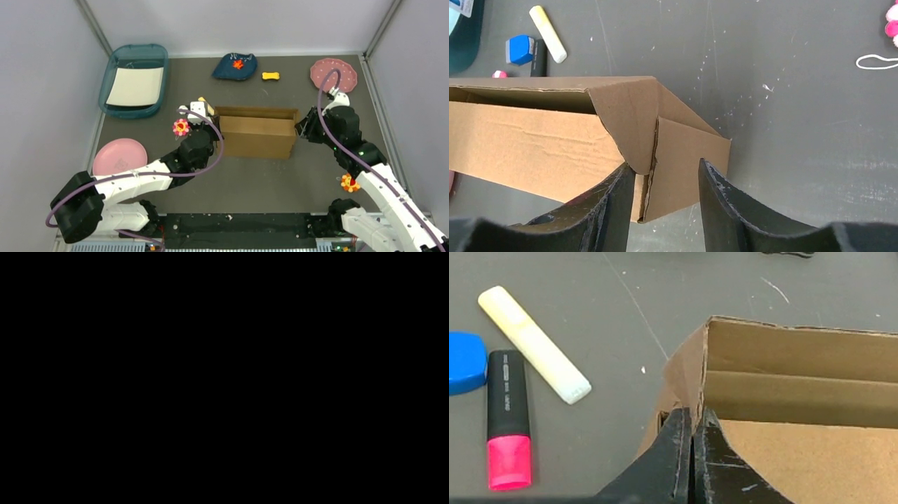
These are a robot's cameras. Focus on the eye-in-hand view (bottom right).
Input: Could you tell me the width of the yellow highlighter near (533, 343)?
Output: 0.9 inches
Input: Does the pink marker near (506, 434) fit in 0.5 inches of space side to side? (Y/N)
Output: N
Input: Measure how far the yellow highlighter near (533, 343) and the pink marker near (506, 434) are from each other.
Output: 3.1 inches
Input: The yellow highlighter near (533, 343): how long?
Output: 4.5 inches
